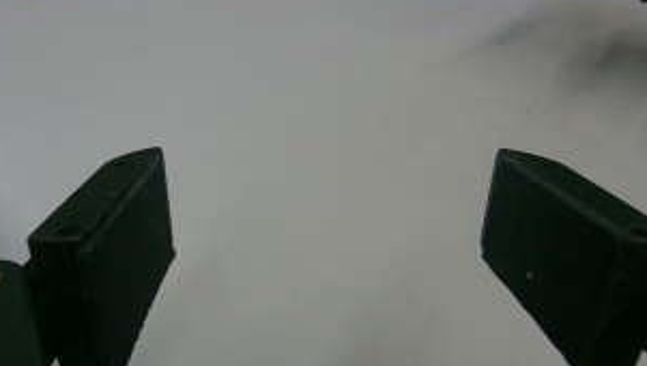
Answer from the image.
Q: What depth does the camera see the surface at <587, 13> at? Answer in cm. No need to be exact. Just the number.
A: 44
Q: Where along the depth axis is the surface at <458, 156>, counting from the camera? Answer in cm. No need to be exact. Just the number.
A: 25
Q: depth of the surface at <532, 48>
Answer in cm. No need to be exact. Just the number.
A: 37
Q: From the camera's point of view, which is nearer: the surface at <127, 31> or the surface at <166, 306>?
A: surface at <166, 306>
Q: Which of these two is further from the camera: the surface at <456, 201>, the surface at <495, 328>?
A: surface at <456, 201>
